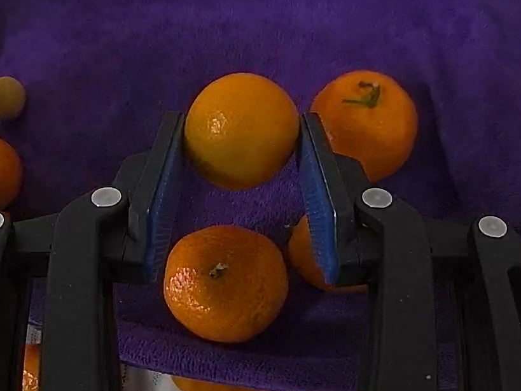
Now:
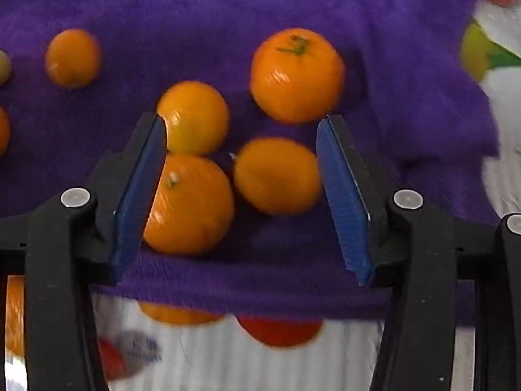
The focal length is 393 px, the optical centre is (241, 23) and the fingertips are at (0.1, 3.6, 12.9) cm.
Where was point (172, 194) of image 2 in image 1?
[218, 284]
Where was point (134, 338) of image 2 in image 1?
out of view
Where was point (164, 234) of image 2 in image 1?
[208, 324]
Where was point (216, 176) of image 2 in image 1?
[269, 255]
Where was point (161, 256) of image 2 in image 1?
[202, 342]
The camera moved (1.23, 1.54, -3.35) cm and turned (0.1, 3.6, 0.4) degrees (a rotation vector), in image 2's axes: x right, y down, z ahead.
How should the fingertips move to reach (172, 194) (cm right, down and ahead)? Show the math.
In image 1: (218, 284)
Lens distortion: too large to triangulate
Estimated depth ~ 13.1 cm
Right of the camera ~ -2.5 cm
Down from the camera ~ 6.2 cm
From the fingertips = (right, down, depth) - fingertips = (-2.5, 6.2, 13.1) - (0.1, 3.6, 12.9) = (-2.6, 2.6, 0.2) cm
Between the fingers? no
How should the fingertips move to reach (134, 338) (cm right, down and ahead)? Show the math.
In image 1: out of view, so can't triangulate
Estimated depth ~ 12.4 cm
Right of the camera ~ -4.6 cm
Down from the camera ~ 13.5 cm
From the fingertips = (right, down, depth) - fingertips = (-4.6, 13.5, 12.4) - (0.1, 3.6, 12.9) = (-4.7, 9.9, -0.5) cm
Between the fingers? no
